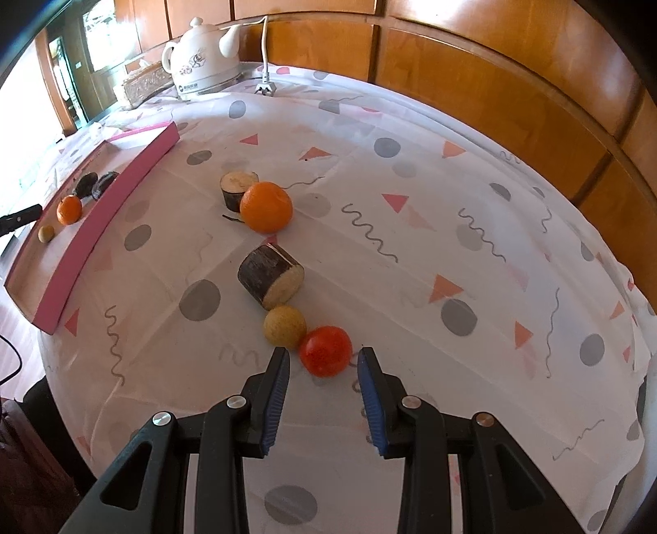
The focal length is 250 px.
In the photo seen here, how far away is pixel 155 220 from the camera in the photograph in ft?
0.635

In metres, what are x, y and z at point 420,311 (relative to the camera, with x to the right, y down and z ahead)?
(0.068, 0.017, 0.167)

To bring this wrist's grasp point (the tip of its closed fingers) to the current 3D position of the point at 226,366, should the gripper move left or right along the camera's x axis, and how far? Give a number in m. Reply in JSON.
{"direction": "left", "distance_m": 0.061}

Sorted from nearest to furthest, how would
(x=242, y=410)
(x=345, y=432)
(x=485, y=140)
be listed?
(x=242, y=410), (x=345, y=432), (x=485, y=140)

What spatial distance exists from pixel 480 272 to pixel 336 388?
15.2 centimetres

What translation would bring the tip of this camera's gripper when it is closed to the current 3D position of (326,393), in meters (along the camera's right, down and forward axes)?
(0.001, 0.027, 0.010)

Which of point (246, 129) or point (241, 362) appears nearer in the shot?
point (241, 362)

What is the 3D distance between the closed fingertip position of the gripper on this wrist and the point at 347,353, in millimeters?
14

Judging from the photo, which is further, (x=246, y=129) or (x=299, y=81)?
(x=299, y=81)

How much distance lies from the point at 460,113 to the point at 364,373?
38.7 cm

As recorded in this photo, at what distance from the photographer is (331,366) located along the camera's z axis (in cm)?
13.1

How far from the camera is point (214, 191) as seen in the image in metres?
0.212

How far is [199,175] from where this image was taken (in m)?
0.223

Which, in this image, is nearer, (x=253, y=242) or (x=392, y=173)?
(x=253, y=242)

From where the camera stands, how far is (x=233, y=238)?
0.187 meters

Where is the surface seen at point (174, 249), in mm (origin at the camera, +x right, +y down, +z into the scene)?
(-121, -30, 179)

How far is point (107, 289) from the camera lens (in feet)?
0.518

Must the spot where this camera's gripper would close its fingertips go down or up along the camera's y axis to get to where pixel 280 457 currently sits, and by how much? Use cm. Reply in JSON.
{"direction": "down", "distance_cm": 6.0}

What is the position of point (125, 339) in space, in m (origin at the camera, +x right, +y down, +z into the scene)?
(-0.145, 0.039, 0.141)

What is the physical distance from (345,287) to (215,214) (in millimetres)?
127

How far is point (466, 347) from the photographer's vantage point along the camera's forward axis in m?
0.155

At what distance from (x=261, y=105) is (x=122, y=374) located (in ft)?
1.134

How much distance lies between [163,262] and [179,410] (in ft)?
0.378

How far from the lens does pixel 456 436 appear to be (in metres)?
0.062

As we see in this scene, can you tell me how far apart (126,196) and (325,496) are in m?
0.326

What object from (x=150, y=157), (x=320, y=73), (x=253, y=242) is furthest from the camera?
(x=320, y=73)

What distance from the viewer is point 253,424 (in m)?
0.069
